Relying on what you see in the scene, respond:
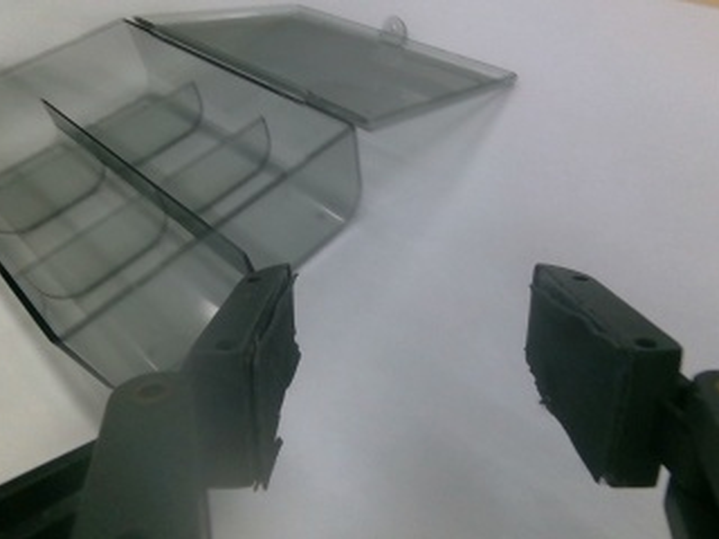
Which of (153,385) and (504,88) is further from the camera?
(504,88)

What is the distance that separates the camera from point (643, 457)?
71 millimetres

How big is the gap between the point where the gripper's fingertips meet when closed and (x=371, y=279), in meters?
0.081

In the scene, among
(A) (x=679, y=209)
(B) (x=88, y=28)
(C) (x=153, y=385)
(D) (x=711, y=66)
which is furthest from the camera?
(B) (x=88, y=28)

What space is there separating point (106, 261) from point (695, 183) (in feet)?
0.838

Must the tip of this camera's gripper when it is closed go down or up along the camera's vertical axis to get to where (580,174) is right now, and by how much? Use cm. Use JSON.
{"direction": "up", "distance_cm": 4.9}

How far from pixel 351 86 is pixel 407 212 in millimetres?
109

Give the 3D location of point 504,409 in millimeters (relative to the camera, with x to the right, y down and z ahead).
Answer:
(46, 45, 154)

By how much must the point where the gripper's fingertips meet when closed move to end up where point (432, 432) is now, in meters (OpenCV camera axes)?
(0.012, 0.045, 0.040)

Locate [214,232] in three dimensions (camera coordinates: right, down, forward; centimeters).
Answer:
(-4.6, -1.2, 15.6)

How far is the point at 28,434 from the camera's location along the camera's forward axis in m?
0.167

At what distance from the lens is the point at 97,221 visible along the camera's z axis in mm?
230

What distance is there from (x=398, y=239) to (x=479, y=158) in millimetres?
63

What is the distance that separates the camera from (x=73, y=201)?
242mm

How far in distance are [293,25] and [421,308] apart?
254 millimetres

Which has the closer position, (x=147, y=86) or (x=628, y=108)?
(x=628, y=108)

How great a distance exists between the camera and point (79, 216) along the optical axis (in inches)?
9.21

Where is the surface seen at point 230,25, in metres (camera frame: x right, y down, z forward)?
(-0.093, -0.177, 0.353)

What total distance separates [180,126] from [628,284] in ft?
0.777

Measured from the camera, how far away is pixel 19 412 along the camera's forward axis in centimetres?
17.3

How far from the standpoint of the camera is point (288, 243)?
18.7 cm

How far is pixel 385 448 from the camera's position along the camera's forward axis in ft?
0.495

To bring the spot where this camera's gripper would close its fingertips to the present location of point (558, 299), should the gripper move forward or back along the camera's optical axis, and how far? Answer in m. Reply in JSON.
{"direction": "back", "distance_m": 0.028}

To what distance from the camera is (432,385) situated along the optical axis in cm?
16.2

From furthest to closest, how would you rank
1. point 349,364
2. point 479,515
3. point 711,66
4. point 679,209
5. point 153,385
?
1. point 711,66
2. point 679,209
3. point 349,364
4. point 479,515
5. point 153,385

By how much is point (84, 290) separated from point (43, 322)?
2.56 inches
